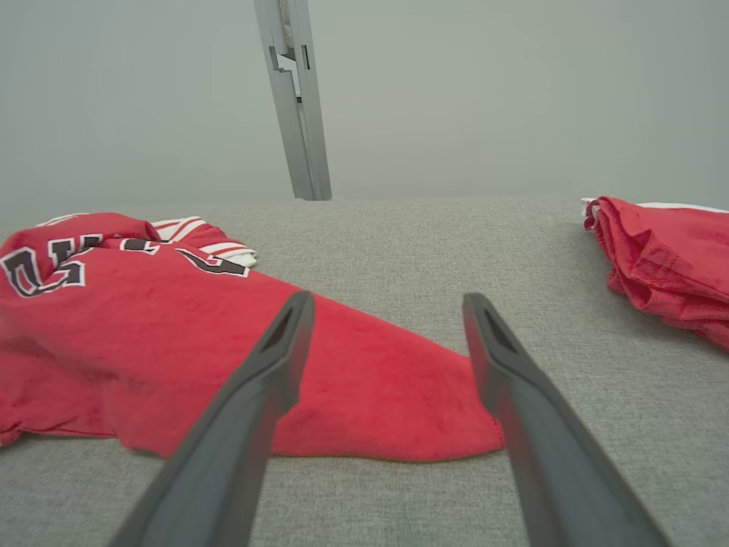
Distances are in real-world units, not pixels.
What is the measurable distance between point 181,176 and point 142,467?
663 mm

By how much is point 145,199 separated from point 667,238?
0.839m

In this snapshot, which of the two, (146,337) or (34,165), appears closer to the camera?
(146,337)

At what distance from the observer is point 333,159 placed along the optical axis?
69.4 cm

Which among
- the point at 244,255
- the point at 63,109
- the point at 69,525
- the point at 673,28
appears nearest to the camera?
the point at 69,525

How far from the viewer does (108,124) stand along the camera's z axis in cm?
68.3

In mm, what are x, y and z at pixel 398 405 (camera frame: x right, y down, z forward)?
(17, 66, 186)

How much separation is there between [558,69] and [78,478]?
29.23 inches

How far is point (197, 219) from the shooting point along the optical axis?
13.84 inches

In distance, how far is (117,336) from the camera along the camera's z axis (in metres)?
0.190

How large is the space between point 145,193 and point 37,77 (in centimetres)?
25.3

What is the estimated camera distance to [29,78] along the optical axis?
641 mm

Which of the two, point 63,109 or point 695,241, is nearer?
point 695,241

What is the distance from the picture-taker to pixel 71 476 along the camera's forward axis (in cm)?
18.3

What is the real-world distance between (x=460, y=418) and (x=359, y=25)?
60.6cm

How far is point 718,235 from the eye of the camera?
0.835 ft

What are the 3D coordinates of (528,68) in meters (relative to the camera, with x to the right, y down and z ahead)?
(0.264, -0.330, 0.588)

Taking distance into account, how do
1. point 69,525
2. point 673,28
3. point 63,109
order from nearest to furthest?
point 69,525 < point 673,28 < point 63,109

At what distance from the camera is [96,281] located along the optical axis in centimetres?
19.9

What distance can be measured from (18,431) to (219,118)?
0.599 m

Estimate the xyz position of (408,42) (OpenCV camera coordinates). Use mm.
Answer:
(71, -365, 582)

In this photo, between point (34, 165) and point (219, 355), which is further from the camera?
point (34, 165)

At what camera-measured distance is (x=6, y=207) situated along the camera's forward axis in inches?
31.09
